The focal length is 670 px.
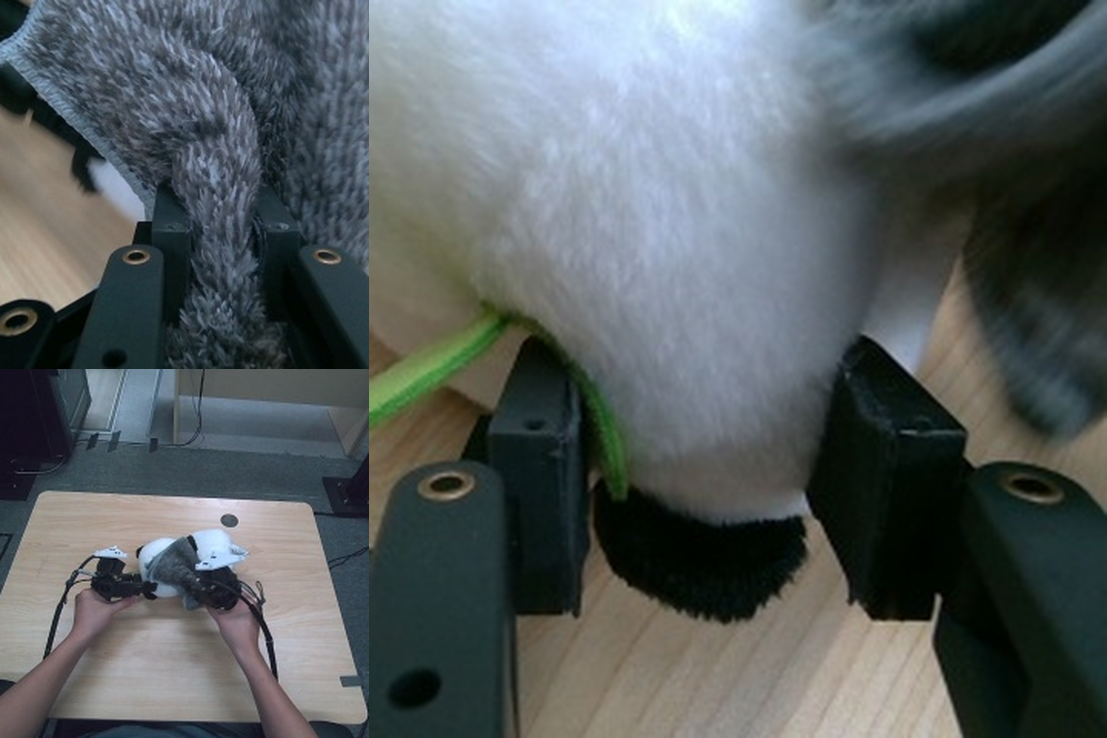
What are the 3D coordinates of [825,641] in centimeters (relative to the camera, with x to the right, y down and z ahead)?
(2.0, 6.3, 16.1)

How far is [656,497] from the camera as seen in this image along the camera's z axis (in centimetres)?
11.4

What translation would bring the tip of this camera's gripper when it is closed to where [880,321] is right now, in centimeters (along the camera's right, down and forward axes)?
(3.1, -1.0, 0.2)

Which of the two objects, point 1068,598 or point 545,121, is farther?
point 545,121

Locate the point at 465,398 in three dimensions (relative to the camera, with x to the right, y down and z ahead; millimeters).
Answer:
(-59, 6, 139)

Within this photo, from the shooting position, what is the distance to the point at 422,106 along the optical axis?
8.2 cm

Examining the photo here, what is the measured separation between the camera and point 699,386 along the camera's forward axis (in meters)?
0.098

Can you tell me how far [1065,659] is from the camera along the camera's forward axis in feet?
0.176

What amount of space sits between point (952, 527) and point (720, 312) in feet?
0.130

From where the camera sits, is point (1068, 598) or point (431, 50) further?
point (431, 50)

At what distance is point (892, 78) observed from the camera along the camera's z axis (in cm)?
8.9

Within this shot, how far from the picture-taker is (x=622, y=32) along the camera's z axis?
8.3 cm

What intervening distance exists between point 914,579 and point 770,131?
0.058m

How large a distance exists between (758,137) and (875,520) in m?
0.050

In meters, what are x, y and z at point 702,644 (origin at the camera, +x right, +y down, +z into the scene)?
(-0.008, 0.059, 0.143)

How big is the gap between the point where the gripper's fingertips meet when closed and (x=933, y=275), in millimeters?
43

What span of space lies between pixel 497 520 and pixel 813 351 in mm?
49

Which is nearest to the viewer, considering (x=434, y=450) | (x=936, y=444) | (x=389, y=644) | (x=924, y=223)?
(x=389, y=644)

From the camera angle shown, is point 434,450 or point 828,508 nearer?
point 828,508

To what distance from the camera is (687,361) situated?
0.096 m

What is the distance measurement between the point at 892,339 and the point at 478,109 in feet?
0.247

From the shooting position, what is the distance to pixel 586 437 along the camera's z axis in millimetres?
87

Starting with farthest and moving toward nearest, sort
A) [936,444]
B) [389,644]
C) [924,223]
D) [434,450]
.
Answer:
[434,450] > [924,223] > [936,444] > [389,644]

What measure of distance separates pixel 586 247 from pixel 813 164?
3.2cm

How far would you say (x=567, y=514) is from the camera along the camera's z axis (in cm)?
7.4

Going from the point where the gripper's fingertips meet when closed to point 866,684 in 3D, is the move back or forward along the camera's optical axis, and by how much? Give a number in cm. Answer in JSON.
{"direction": "forward", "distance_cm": 4.9}

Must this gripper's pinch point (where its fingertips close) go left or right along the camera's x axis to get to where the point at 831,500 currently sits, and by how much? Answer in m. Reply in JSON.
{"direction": "right", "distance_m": 0.021}
